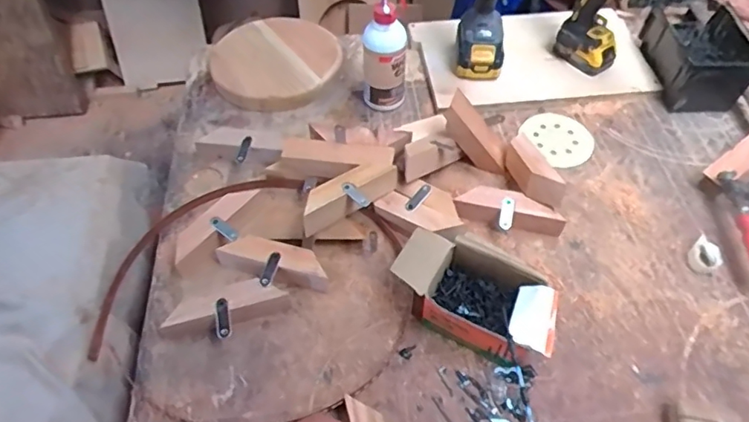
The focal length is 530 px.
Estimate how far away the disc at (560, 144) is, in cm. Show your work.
Opposite edges: (535, 115), (583, 163)
Real size ~ 11.6 cm
Size in pixels = sqrt((583 - 535)**2 + (163 - 115)**2) = 68 px
Depth = focal length * real size / size in pixels = 530 * 11.6 / 68 = 90.4 cm
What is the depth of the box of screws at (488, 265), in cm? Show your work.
Opposite edges: (395, 259), (555, 338)
Real size ~ 22.9 cm
Size in pixels = sqrt((555 - 395)**2 + (338 - 259)**2) = 178 px
Depth = focal length * real size / size in pixels = 530 * 22.9 / 178 = 68.2 cm
